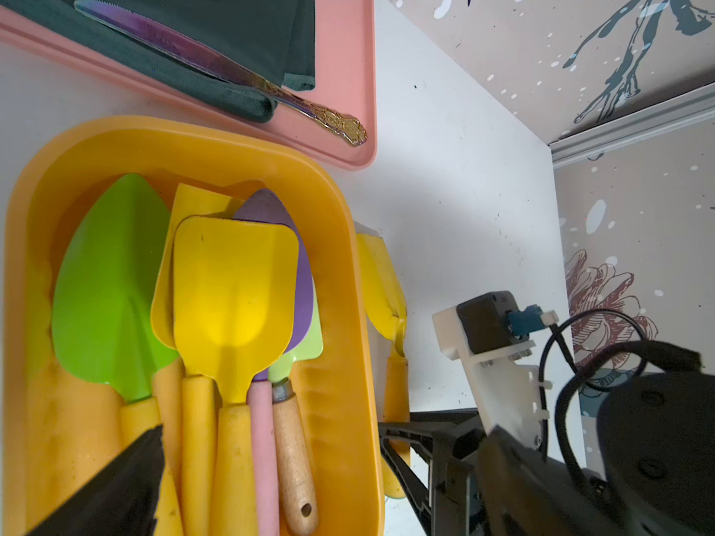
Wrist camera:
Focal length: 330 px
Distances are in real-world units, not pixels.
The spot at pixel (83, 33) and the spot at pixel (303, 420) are 26cm apart.
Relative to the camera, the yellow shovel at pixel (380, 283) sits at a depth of 28cm.
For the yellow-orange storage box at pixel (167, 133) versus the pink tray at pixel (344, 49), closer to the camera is the yellow-orange storage box.
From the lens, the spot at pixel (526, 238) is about 56cm away.
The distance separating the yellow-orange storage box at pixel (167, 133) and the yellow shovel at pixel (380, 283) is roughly 19cm.
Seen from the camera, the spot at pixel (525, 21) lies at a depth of 48cm.
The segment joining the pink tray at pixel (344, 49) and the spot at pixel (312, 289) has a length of 24cm.
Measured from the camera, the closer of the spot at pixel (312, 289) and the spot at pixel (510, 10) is the spot at pixel (312, 289).
